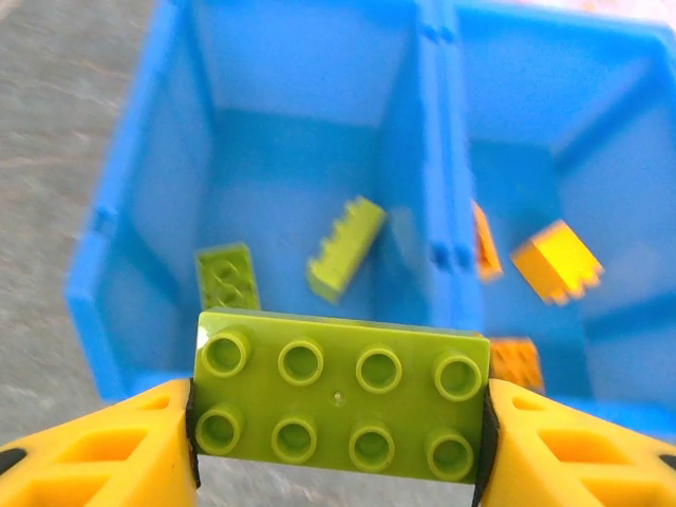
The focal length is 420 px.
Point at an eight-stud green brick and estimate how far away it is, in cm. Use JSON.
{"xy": [340, 370], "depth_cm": 8.4}
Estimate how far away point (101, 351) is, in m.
0.172
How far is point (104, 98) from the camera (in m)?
0.323
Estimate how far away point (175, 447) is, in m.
0.075
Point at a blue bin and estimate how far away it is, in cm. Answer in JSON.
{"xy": [125, 180], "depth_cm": 17.5}
